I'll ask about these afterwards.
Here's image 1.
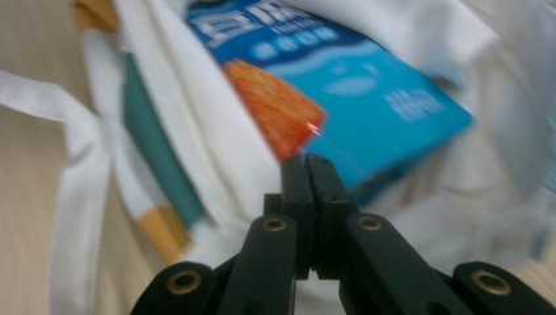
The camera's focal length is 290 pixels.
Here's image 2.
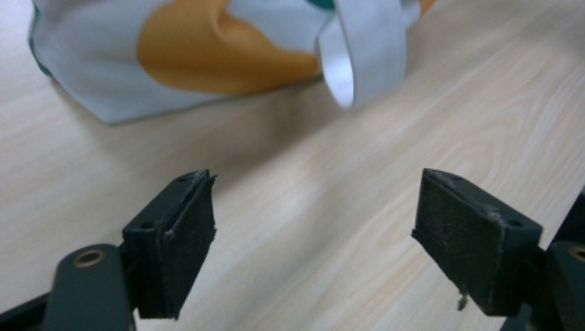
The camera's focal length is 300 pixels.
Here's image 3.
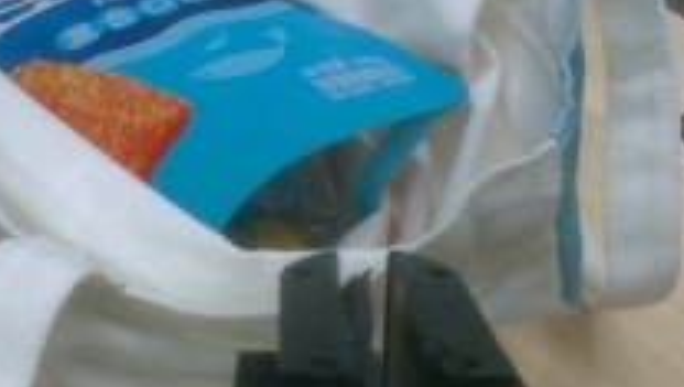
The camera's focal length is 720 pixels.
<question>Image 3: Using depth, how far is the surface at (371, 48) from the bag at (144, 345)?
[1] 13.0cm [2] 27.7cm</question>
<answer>[1]</answer>
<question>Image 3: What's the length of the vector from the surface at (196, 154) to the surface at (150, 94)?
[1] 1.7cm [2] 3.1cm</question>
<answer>[2]</answer>
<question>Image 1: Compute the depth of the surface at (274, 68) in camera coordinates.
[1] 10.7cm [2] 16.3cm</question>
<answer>[2]</answer>
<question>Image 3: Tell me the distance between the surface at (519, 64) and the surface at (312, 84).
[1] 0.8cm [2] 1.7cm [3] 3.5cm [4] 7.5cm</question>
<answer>[4]</answer>
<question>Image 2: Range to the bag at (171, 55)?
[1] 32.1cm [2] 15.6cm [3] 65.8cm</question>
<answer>[2]</answer>
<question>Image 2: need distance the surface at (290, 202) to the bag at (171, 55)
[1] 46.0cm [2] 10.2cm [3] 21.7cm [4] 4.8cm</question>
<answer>[2]</answer>
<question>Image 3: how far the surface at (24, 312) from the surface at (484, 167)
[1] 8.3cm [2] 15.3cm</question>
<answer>[2]</answer>
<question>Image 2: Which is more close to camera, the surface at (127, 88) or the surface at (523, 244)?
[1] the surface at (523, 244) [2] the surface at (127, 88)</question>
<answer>[1]</answer>
